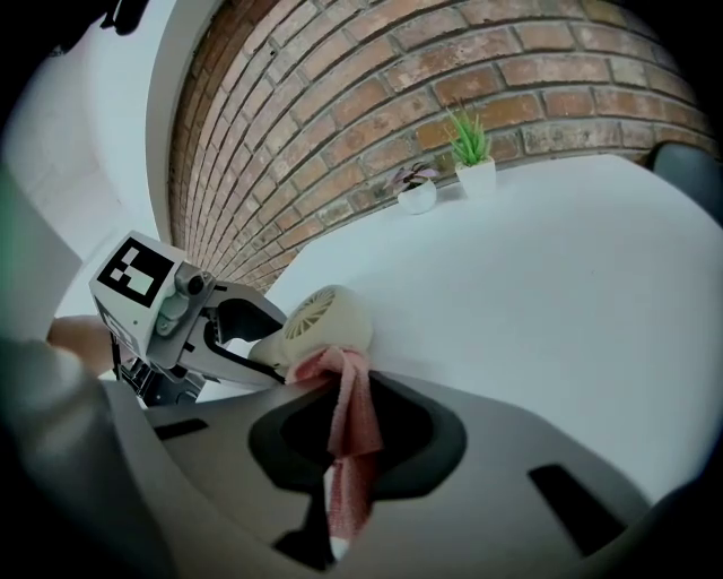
distance the surface at 490,285 to the small cream hand-held fan at pixel 321,321 = 12.9 centimeters.
the small cream hand-held fan at pixel 321,321 camera distance = 11.9 centimeters.
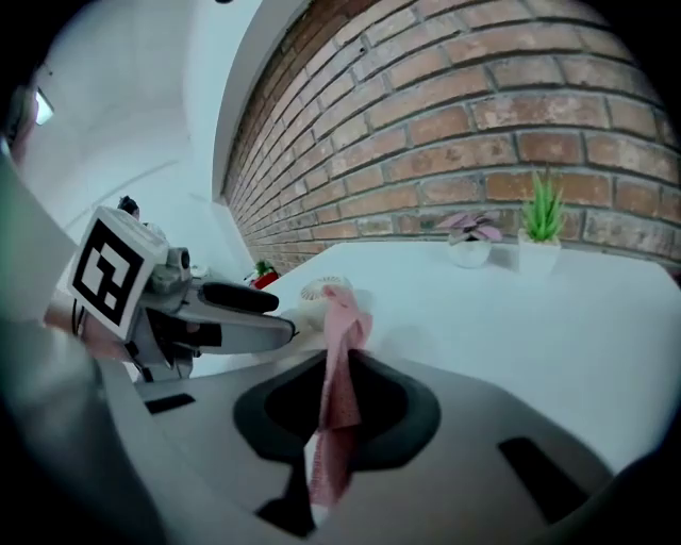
distance the surface at 426,254 to the surface at 254,216 = 112.0 centimeters.
the surface at 409,243 camera distance = 33.6 centimeters.
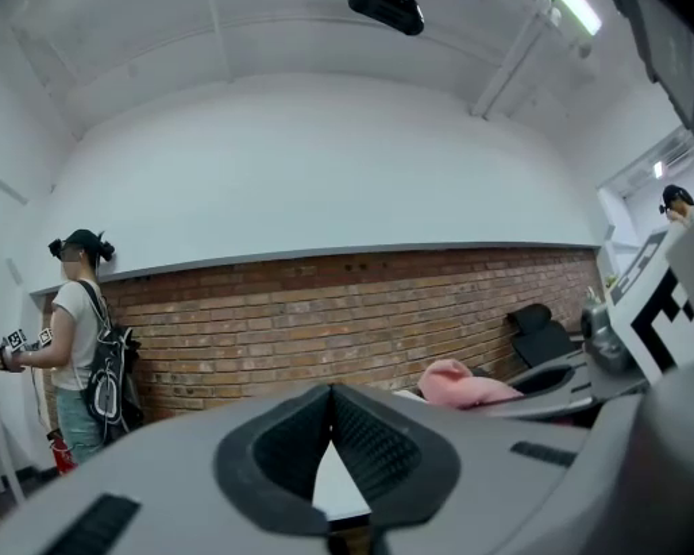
distance the cloth at pixel 462,384 to the surface at 262,178 = 106.9 centimeters.
the surface at 323,471 camera distance = 33.9 centimeters.
